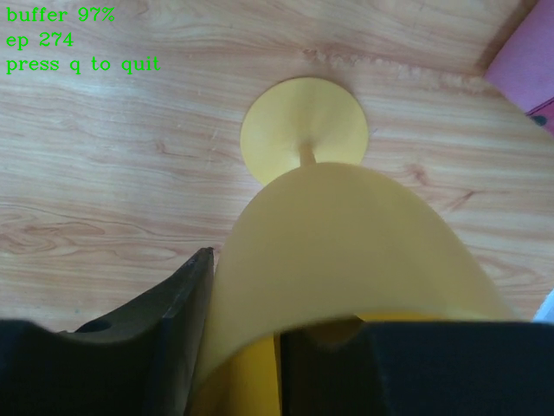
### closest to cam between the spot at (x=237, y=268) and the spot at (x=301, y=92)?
The spot at (x=237, y=268)

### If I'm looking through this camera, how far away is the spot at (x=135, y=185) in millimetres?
229 millimeters

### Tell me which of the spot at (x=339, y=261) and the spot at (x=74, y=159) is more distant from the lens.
The spot at (x=74, y=159)

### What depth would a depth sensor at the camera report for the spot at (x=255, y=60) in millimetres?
195 millimeters

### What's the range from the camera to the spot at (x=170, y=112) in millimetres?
206 millimeters

